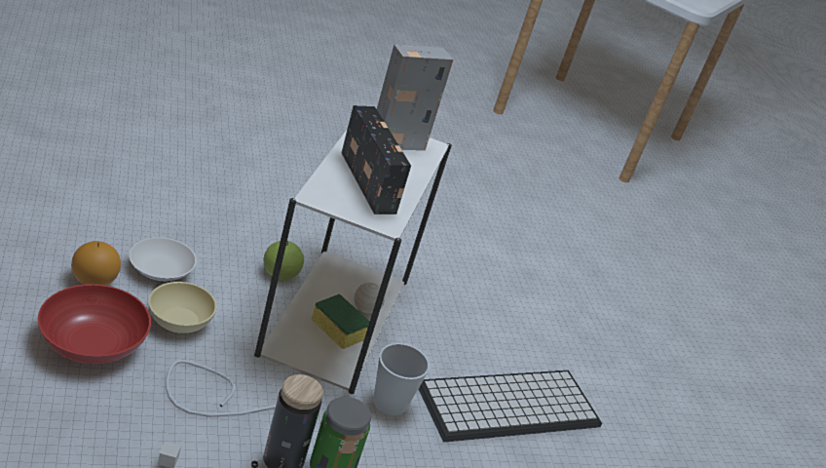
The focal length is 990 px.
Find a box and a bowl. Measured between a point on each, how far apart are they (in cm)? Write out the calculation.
Box: pixel (413, 93), depth ≈ 159.3 cm
Bowl: pixel (163, 258), depth ≈ 175.2 cm
Gap across the image ≈ 52.0 cm
Depth gap = 175.2 - 159.3 = 15.9 cm
Distance = sqrt(gap across the image^2 + depth gap^2) = sqrt(52.0^2 + 15.9^2) = 54.4 cm
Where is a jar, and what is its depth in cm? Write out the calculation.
Location: (293, 422)
Edges: (273, 418), (314, 428)
Apparent size = sqrt((314 - 273)^2 + (428 - 418)^2) = 42 px
Real size ≈ 5.8 cm
Depth = focal length * real size / apparent size = 990 * 5.8 / 42 = 136.7 cm
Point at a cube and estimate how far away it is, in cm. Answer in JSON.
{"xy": [168, 454], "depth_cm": 137.8}
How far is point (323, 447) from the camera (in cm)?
140.6
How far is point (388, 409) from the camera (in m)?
1.58
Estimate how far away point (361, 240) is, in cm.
196.5
